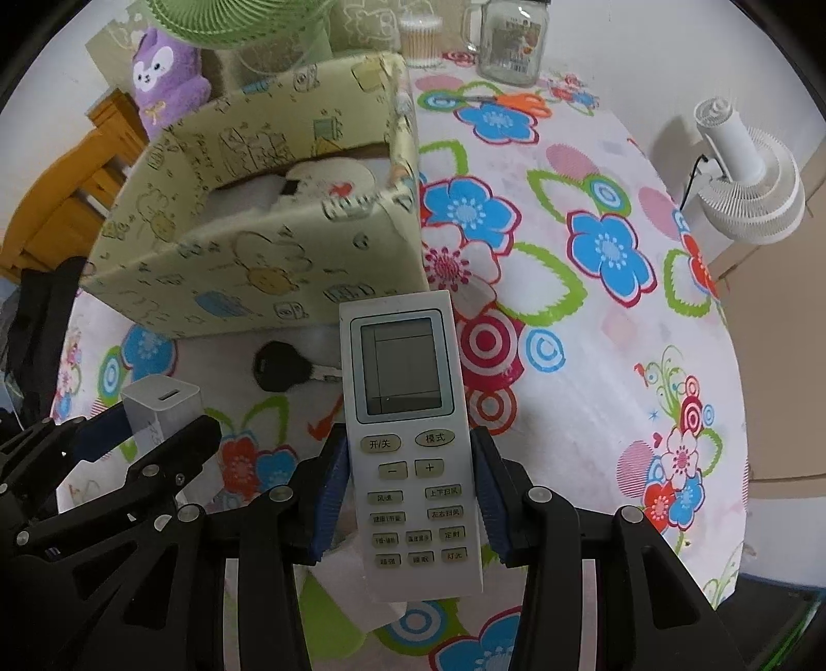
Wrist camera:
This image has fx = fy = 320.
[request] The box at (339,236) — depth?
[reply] 4.0 inches
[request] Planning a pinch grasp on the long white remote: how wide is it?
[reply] 1.6 inches
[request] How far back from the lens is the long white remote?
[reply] 4.2 inches
